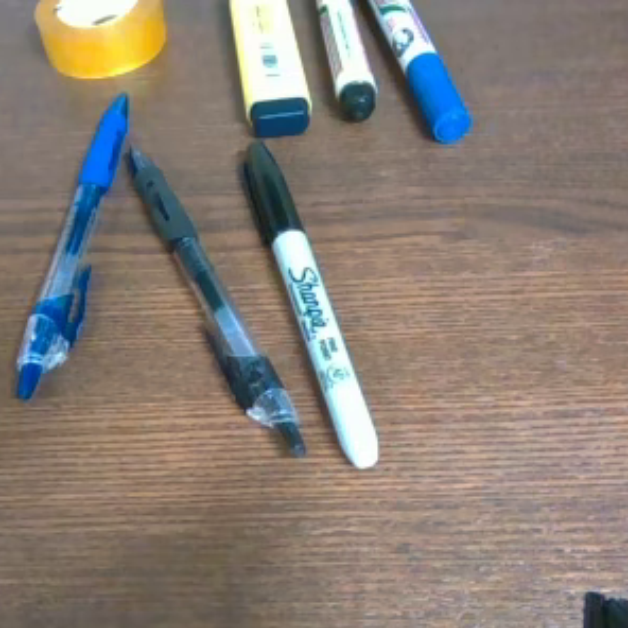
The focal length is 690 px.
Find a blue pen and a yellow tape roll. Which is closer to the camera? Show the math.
Blue pen: at (60, 308), depth ~ 22.7 cm
Yellow tape roll: at (102, 35), depth ~ 29.0 cm
Depths: 22.7 < 29.0
Closer to the camera: blue pen
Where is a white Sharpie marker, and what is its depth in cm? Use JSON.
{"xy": [268, 192], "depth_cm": 24.6}
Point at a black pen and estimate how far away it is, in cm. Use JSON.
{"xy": [249, 372], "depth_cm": 21.2}
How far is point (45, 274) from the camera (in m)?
0.245
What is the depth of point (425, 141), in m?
0.272
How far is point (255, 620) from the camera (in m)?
0.180
